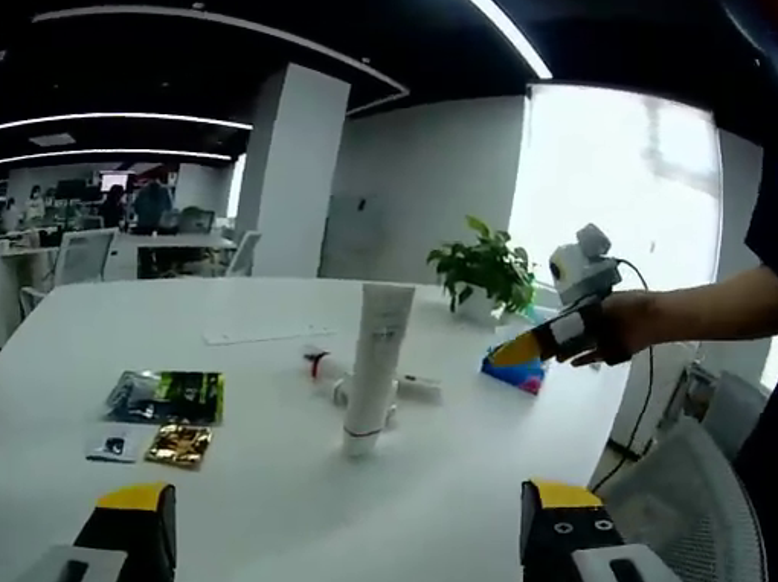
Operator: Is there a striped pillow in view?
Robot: No, there is no striped pillow in view.
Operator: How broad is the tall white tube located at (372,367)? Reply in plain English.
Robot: The tall white tube located at (372,367) has a width of 4 cm.
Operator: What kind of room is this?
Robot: An office
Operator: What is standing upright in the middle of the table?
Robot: Tube
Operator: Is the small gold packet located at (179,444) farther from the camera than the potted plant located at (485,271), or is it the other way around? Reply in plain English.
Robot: Between the small gold packet located at (179,444) and the potted plant located at (485,271), the object deeper in the scene is the potted plant.
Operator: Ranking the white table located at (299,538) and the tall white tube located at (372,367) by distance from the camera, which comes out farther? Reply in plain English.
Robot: In this photo, of the white table located at (299,538) and the tall white tube located at (372,367), the more distant one is the tall white tube.
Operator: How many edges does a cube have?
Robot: Twelve edges
